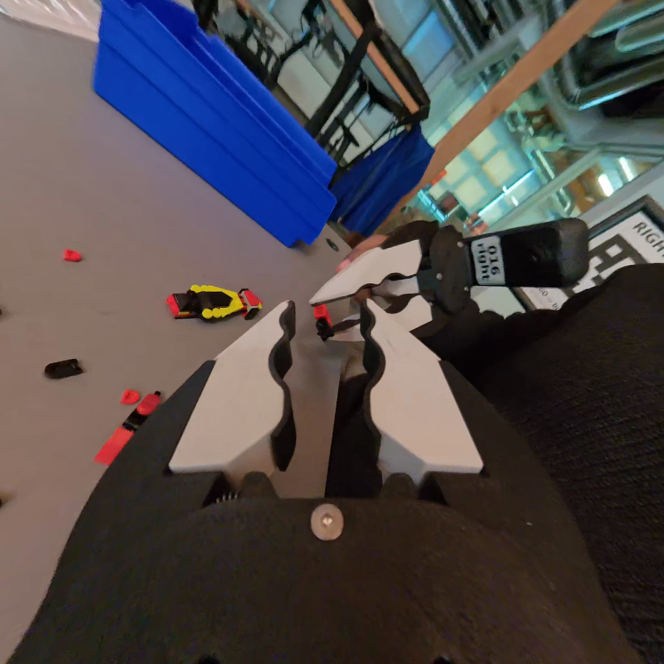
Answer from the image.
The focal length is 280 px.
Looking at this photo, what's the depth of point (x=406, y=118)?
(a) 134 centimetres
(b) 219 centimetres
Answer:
(a) 134 centimetres
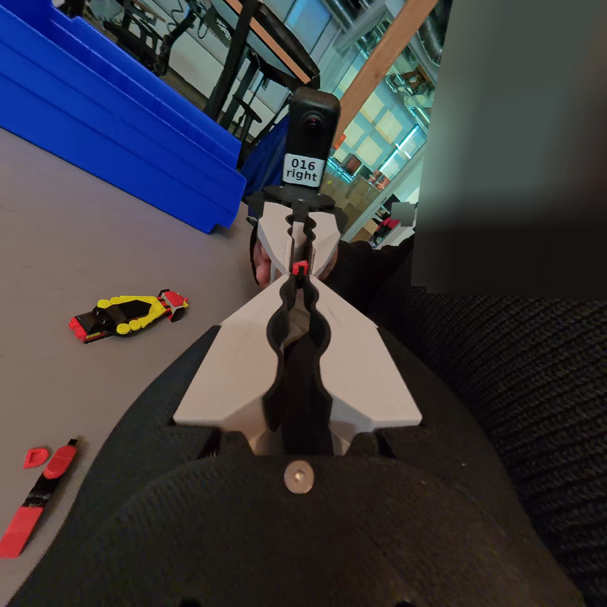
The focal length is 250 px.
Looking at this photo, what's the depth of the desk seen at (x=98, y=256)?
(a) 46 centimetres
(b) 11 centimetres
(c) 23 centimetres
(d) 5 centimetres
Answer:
(c) 23 centimetres
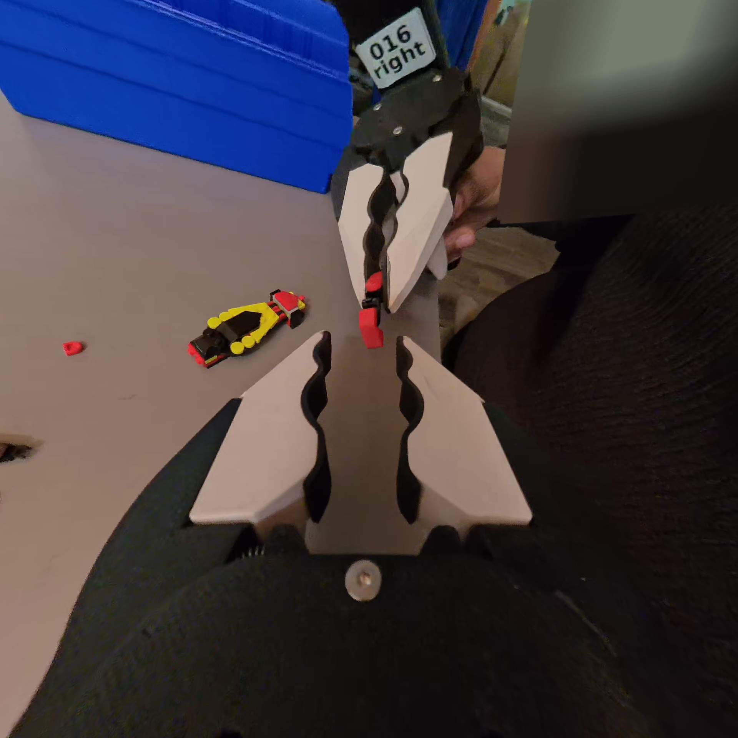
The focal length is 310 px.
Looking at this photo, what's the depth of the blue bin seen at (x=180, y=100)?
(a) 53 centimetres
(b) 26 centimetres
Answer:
(b) 26 centimetres
